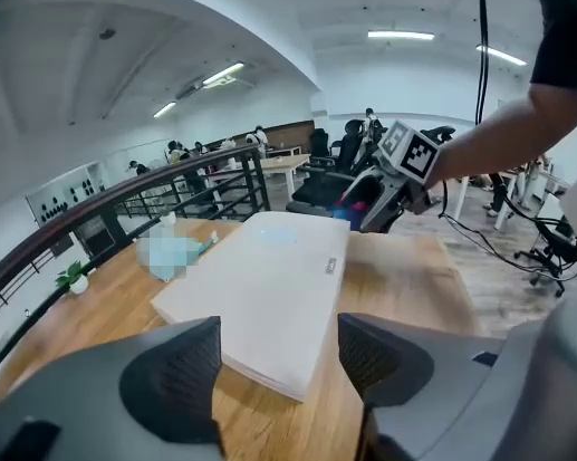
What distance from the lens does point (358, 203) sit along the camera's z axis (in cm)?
35.4

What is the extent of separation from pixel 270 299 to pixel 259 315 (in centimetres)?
2.5

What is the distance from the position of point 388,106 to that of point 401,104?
0.327 m

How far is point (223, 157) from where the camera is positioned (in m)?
1.103

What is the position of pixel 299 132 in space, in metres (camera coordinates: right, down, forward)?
(0.341, -2.864, 4.536)

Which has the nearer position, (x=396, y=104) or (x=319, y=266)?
(x=319, y=266)

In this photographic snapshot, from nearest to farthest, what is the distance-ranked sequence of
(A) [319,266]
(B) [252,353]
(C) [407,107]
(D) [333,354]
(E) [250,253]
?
(B) [252,353] → (D) [333,354] → (A) [319,266] → (E) [250,253] → (C) [407,107]

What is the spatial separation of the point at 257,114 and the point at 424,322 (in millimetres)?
5759

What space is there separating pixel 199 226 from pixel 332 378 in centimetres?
59.9

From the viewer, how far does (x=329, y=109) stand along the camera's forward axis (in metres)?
3.869

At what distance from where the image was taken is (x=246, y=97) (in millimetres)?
4264

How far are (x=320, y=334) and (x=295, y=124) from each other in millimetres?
5344

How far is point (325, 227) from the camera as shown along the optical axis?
33.5 centimetres

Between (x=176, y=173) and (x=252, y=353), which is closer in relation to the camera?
(x=252, y=353)

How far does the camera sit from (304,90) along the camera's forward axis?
12.710 ft

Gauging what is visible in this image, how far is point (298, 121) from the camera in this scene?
14.303 ft

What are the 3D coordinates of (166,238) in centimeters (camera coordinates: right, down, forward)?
(-35.3, 2.1, 42.4)

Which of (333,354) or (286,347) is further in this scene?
(333,354)

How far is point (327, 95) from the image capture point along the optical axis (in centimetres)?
366.6

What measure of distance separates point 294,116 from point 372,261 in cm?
520.3

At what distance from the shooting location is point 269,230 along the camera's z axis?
0.345 metres

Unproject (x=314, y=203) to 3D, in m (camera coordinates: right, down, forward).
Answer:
(0.226, -0.236, 1.465)

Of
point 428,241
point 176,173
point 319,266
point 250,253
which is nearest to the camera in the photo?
point 319,266
